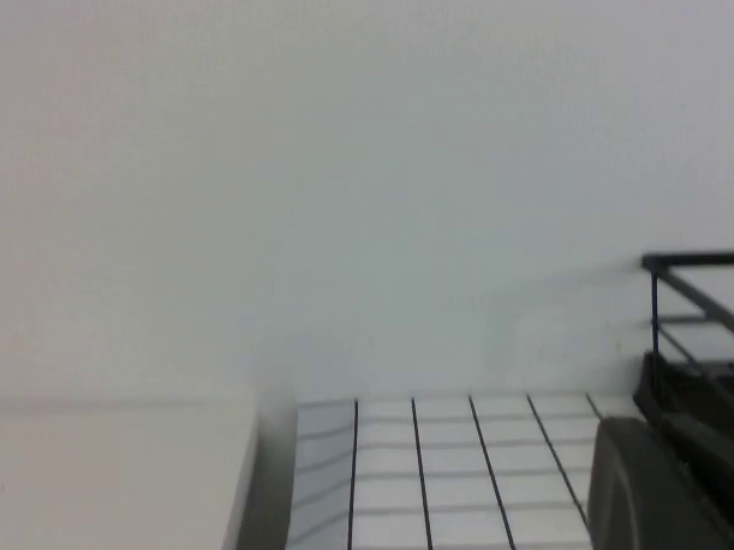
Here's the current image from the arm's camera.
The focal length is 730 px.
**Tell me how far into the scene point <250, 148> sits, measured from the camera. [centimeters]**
about 55.5 centimeters

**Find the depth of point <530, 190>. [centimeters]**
about 56.6 centimeters

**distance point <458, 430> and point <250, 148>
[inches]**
about 11.0 inches

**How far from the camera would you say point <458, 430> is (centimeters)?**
about 59.7 centimeters

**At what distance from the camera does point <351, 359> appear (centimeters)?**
about 62.5 centimeters

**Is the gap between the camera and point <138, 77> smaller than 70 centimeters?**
yes

